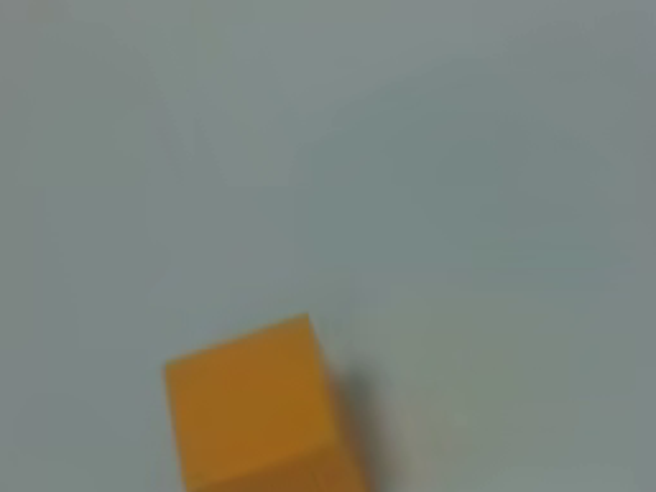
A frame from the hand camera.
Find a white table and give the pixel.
(641,207)
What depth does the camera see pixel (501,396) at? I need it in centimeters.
Pixel (501,396) sits about 42.4 centimetres away.
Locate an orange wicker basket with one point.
I don't see an orange wicker basket.
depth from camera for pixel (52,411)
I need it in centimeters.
Its depth is about 45.3 centimetres.
